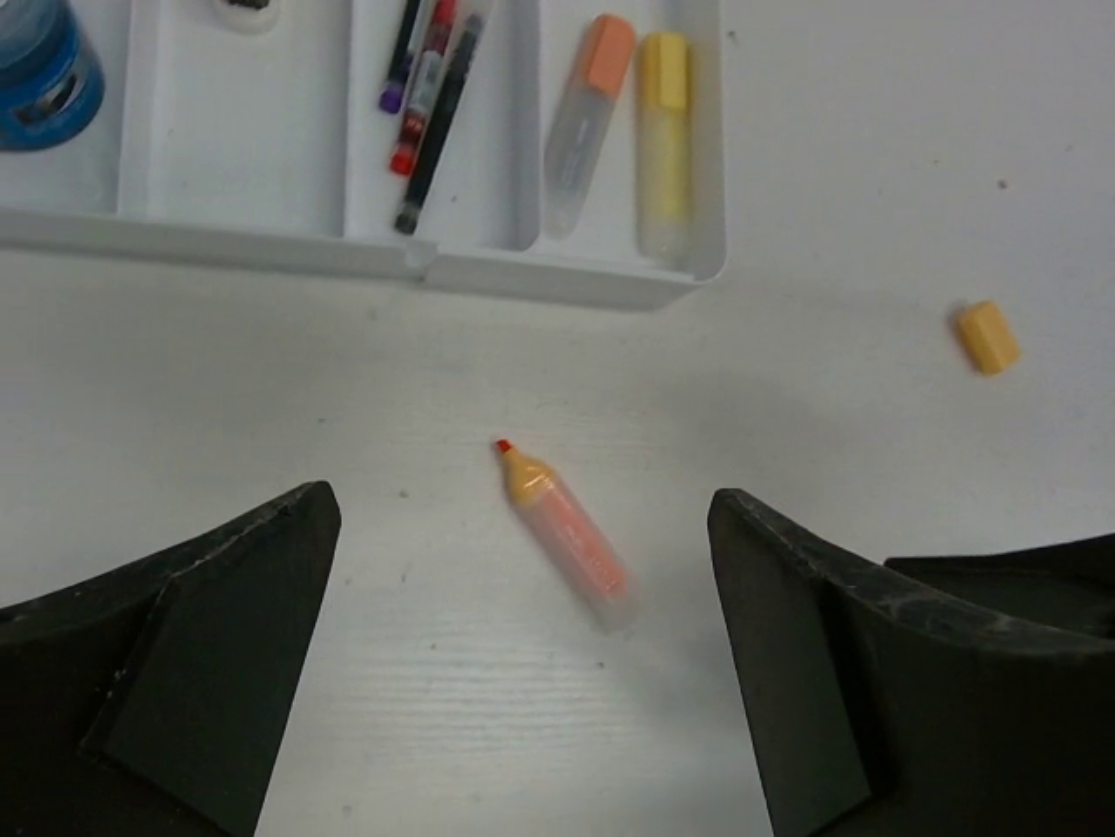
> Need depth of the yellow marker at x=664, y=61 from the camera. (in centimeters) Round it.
34 cm
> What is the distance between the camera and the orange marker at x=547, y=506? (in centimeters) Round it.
31 cm
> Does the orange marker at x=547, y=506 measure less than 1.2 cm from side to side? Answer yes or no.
no
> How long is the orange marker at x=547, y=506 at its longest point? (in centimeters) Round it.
10 cm
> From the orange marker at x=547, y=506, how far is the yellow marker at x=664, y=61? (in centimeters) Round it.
23 cm
